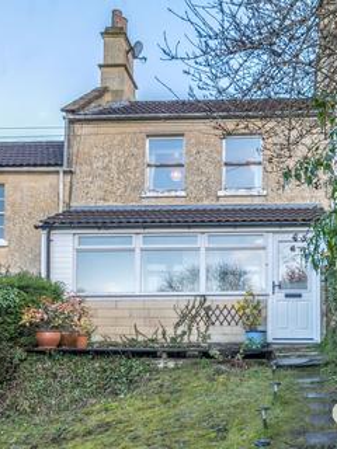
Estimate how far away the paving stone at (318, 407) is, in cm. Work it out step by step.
Edges: (308, 406), (331, 407)
Real span ≈ 29.0 cm
Apparent span = √((331 - 308)² + (407 - 406)²) = 23 px
Focal length ≈ 590 px
Distance = focal length · real span / apparent span = 590 · 29.0 / 23 = 743.9 cm
